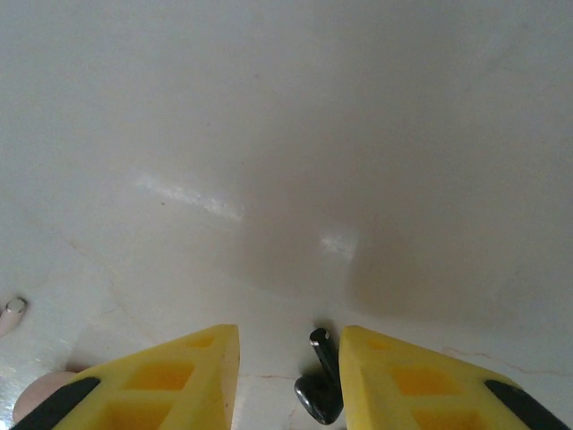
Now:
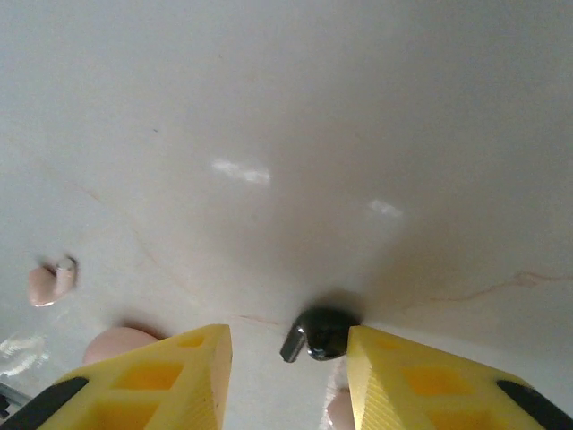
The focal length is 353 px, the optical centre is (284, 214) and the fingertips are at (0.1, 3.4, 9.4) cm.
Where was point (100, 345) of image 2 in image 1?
[40, 389]
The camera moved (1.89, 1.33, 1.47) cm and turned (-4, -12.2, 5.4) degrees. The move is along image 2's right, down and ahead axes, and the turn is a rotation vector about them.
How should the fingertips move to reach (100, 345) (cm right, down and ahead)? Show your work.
Same point in image 1: (40, 389)
Lens distortion: small
Without the rotation = (40, 389) rotated by (4, 12.2, -5.4) degrees = (157, 359)
Shift in x = 157 - 100 = 57 px
Pixels from centre = 157 - 284 = -127 px
Depth = (focal length * move right - pixels from centre * move ahead) / shift = (353 * 1.89 - (-127) * 1.47) / 57 = (667.17 - (-186.69)) / 57 = 853.86 / 57 = 15.0 cm
Right of the camera = (x - centre x) * depth / focal length = (100 - 284) * 15.0 / 353 = -7.8 cm
Down from the camera = (y - centre y) * depth / focal length = (345 - 214) * 15.0 / 353 = 5.6 cm
From the fingertips = (right, down, depth) - fingertips = (-7.8, 5.6, 15.0) - (0.1, 3.4, 9.4) = (-7.9, 2.2, 5.6) cm
Would closing now pinch that exact spot? no
